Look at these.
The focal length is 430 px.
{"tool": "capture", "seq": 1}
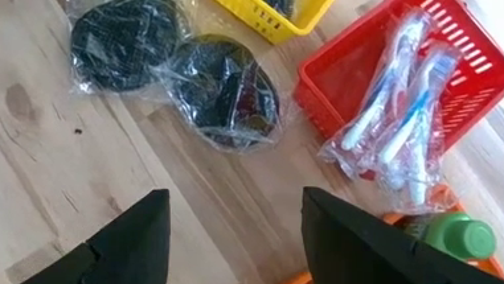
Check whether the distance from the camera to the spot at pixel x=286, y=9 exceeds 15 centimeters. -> Yes.
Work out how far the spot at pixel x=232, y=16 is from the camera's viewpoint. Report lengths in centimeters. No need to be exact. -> 36 centimeters.
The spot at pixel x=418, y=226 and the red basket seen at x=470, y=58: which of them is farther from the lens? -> The red basket seen at x=470, y=58.
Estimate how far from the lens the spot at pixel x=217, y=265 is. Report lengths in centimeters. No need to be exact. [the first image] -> 32 centimeters.
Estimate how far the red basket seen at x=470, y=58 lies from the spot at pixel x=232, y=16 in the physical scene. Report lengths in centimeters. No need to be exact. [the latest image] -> 20 centimeters.
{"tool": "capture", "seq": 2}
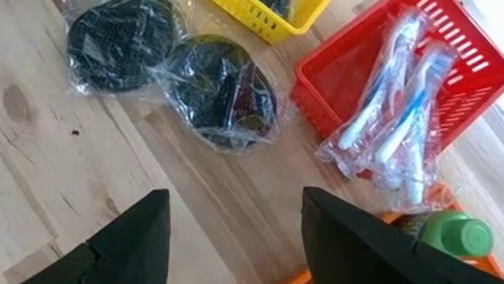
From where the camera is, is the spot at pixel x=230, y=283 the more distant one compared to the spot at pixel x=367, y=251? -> Yes.
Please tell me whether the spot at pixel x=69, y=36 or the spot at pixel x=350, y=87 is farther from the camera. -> The spot at pixel x=350, y=87.
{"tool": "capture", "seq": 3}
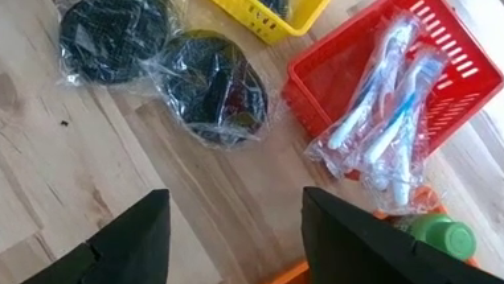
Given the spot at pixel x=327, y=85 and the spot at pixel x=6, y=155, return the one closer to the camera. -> The spot at pixel x=6, y=155.
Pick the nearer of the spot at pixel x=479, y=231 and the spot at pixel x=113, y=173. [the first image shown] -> The spot at pixel x=479, y=231.
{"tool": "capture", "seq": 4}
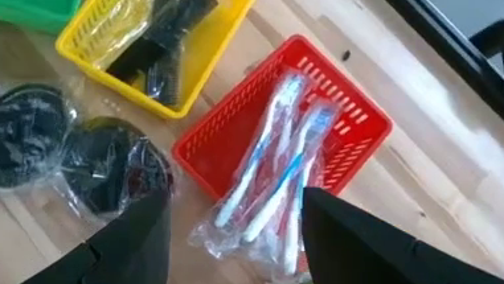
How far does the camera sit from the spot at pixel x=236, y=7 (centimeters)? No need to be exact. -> 39 centimeters.
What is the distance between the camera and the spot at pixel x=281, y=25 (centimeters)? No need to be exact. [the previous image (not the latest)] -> 31 centimeters.
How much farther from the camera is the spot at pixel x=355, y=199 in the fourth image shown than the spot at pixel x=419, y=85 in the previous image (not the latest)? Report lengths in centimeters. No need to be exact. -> 6 centimeters.
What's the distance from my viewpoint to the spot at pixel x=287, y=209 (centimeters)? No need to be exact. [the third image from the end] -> 34 centimeters.
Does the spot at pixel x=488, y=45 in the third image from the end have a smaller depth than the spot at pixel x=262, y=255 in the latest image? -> No.
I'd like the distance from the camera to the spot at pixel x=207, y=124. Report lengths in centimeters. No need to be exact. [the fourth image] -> 33 centimeters.
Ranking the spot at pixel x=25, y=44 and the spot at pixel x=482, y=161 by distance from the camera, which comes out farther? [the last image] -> The spot at pixel x=482, y=161.
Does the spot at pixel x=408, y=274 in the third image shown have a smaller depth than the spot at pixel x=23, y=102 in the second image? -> Yes.
